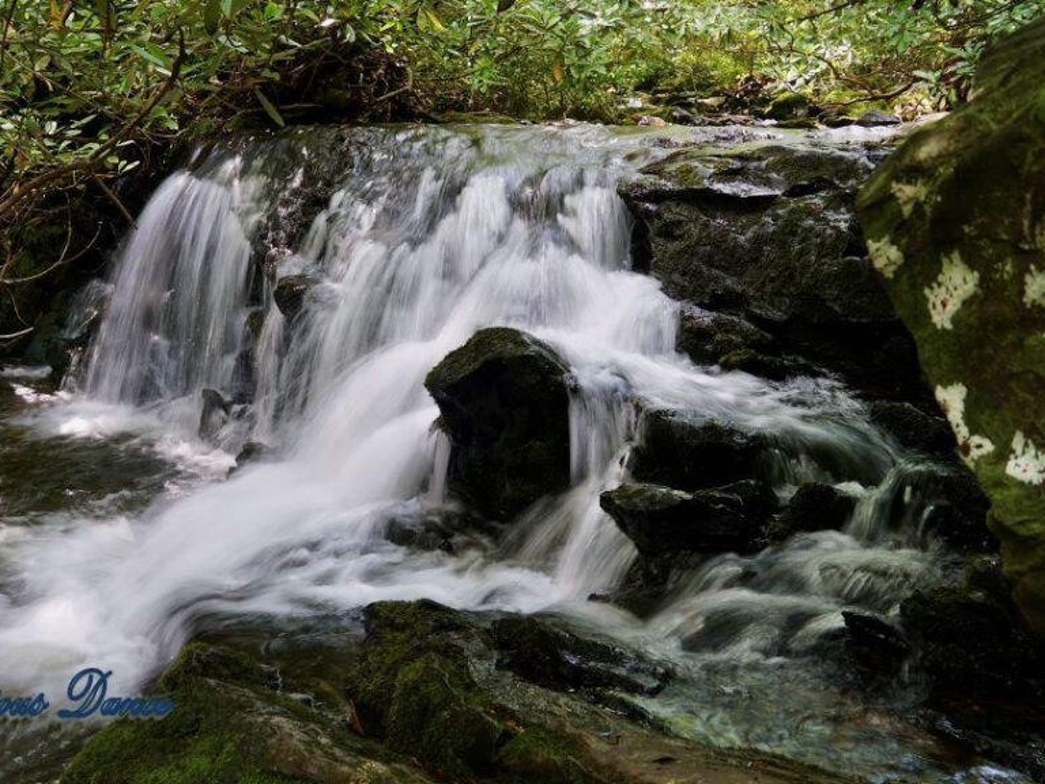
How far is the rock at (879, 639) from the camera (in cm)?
365.6
